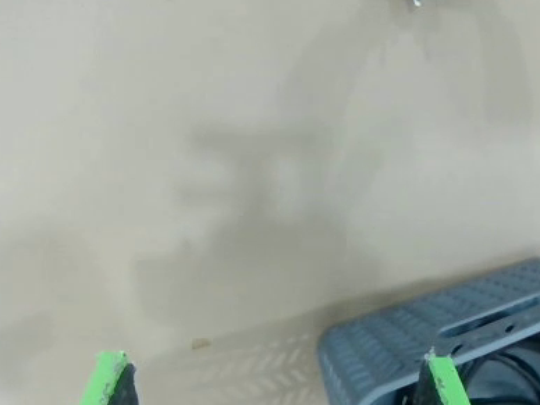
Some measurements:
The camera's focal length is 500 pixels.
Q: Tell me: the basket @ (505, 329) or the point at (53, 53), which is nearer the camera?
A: the basket @ (505, 329)
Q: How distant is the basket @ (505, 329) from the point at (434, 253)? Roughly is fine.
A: 0.11 m
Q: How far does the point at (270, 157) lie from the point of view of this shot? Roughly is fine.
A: 0.33 m
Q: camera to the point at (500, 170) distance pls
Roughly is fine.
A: 0.35 m
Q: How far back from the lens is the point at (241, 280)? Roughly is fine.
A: 0.33 m
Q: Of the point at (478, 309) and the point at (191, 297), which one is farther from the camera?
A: the point at (191, 297)
